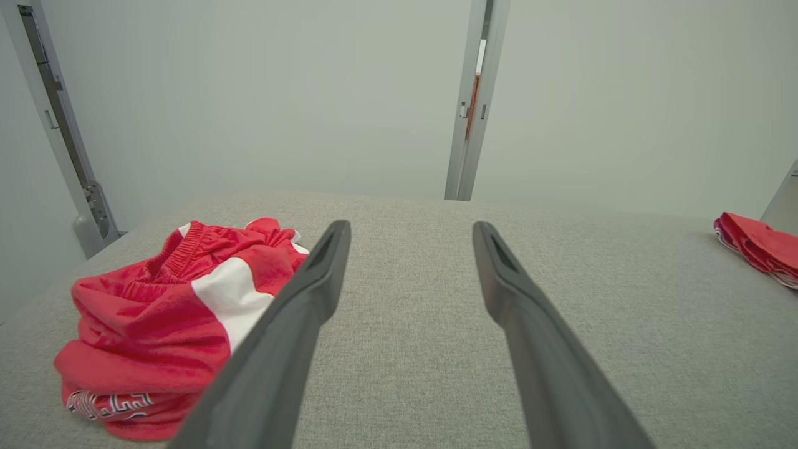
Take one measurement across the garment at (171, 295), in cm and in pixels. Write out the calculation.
True span ≈ 18.7 cm
Edge pixels: (82, 414), (223, 227)
Span in pixels = sqrt((223 - 82)^2 + (414 - 227)^2) = 234 px
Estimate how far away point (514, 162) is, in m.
0.816
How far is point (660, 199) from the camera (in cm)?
87.1
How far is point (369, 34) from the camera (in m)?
0.680
